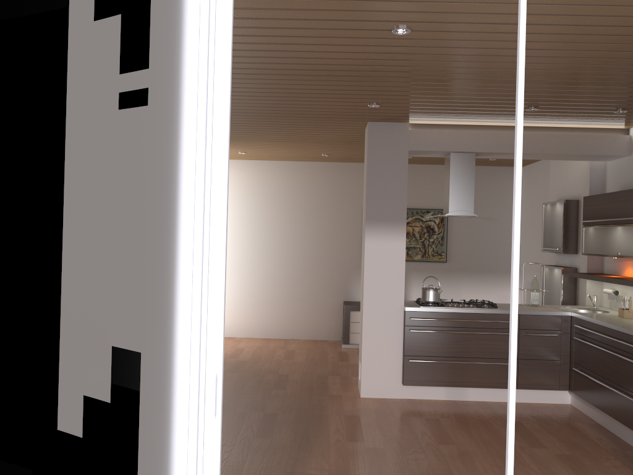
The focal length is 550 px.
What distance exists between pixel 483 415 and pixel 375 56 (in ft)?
10.8

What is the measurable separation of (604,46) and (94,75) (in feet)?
9.15

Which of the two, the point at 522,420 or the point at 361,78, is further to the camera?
the point at 522,420

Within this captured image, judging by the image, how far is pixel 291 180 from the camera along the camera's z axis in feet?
27.3

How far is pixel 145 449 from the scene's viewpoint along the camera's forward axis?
6.35 feet

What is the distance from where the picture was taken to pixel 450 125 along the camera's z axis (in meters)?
5.38

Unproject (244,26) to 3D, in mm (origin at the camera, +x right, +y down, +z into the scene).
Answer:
(-396, -1158, 3017)

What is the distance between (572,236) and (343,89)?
11.1 ft

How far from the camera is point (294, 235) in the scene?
8321 millimetres

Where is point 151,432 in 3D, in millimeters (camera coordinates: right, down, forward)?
(-582, 689, 1935)

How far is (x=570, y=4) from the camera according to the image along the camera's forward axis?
2.62m

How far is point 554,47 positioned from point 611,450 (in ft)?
9.86

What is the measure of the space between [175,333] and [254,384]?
3989mm

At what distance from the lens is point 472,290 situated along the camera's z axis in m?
8.28

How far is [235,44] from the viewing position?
3294 millimetres

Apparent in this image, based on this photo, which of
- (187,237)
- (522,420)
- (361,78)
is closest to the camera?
(187,237)

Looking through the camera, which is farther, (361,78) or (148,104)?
(361,78)

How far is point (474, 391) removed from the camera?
5349mm

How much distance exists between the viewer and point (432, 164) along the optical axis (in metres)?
8.22

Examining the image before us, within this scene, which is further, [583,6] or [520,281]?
[520,281]

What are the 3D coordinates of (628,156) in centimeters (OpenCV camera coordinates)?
(304, -79, 534)

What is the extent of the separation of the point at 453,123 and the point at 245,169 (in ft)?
12.6

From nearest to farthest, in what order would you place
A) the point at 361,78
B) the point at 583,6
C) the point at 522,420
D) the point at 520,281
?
1. the point at 583,6
2. the point at 361,78
3. the point at 522,420
4. the point at 520,281
